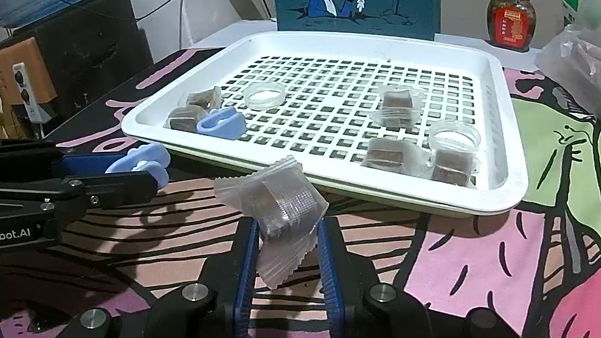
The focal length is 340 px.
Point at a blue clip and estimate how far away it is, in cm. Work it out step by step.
Location: (226, 124)
Edges: (204, 118), (246, 126)
Apparent size = sqrt((246 - 204)^2 + (126 - 118)^2) = 43 px
Physical size ≈ 3.5 cm
Distance from the camera = focal length * physical size / apparent size = 340 * 3.5 / 43 = 27.7 cm
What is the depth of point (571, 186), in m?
0.19
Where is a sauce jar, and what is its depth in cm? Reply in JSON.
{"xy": [511, 12], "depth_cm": 40.1}
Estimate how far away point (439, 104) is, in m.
0.29
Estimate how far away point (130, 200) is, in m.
0.17
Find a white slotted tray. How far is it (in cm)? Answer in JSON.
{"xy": [333, 74], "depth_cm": 36.7}
